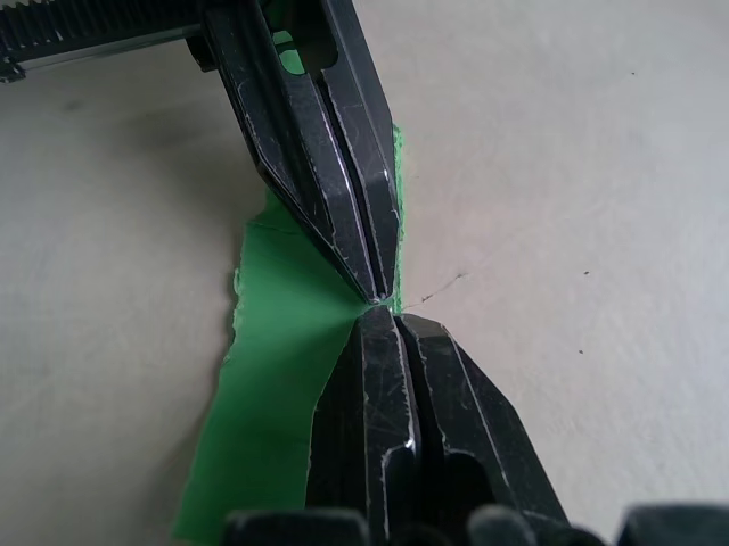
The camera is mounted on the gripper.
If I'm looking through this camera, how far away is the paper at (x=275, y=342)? 103 millimeters
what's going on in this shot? Black robot grippers are meeting tip to tip at a torn-edged piece of green paper over a plain greyish surface.
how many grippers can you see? There are two grippers.
